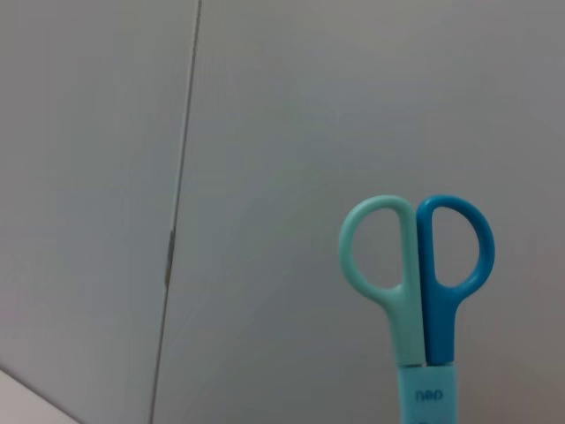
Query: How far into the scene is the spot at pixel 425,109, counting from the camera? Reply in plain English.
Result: Roughly 12.3 inches from the viewpoint.
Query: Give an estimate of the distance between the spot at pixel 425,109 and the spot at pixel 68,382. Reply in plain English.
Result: roughly 17.6 inches
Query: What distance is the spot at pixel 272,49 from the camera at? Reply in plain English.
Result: I'd say 15.1 inches.
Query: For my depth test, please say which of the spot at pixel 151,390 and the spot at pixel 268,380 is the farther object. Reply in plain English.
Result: I'd go with the spot at pixel 151,390.
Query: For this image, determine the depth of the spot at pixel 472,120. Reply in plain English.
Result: 11.7 inches or so.
